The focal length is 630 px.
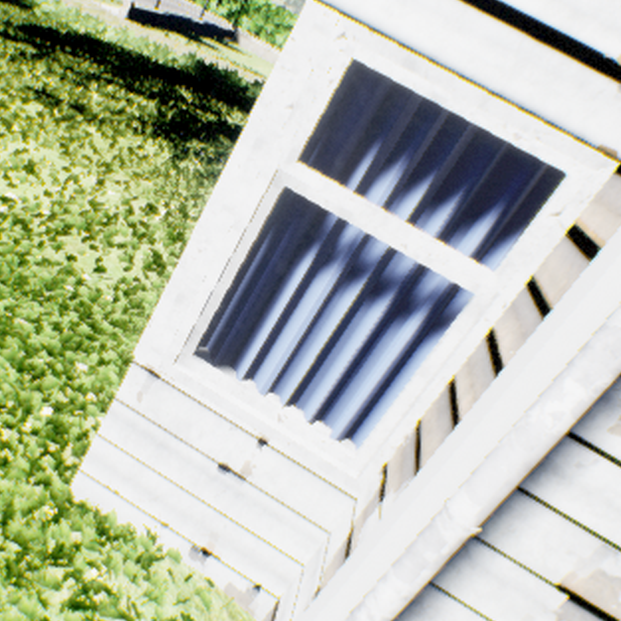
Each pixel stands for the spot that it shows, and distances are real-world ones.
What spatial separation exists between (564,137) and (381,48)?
26.2 inches

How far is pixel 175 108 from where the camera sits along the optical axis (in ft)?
42.2

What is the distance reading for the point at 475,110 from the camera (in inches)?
87.8

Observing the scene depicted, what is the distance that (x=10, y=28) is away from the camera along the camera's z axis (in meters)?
14.3

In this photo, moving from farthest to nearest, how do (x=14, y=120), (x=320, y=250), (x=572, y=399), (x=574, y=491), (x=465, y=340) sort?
(x=14, y=120) → (x=320, y=250) → (x=465, y=340) → (x=574, y=491) → (x=572, y=399)

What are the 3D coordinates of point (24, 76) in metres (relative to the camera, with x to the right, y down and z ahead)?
(-5.06, -4.14, 10.49)

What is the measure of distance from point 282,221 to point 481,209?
0.80m

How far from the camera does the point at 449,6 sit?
2134 mm

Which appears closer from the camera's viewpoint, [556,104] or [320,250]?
[556,104]

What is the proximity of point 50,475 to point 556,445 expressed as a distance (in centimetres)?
234

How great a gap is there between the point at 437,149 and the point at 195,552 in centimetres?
215

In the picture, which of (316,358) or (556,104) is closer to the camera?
(556,104)

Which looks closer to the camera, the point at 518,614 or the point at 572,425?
the point at 572,425

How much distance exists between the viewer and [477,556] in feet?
7.14

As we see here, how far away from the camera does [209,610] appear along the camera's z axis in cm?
294

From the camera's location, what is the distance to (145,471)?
2960mm

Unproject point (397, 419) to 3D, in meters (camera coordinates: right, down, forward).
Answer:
(0.34, 0.45, 2.71)

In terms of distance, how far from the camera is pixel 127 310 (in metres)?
4.94

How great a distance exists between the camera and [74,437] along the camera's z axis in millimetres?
3427

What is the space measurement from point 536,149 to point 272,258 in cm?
108

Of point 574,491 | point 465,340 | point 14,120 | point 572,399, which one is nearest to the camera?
point 572,399

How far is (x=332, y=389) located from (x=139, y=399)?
88cm

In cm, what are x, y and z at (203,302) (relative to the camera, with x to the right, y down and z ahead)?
(-46, -3, 261)
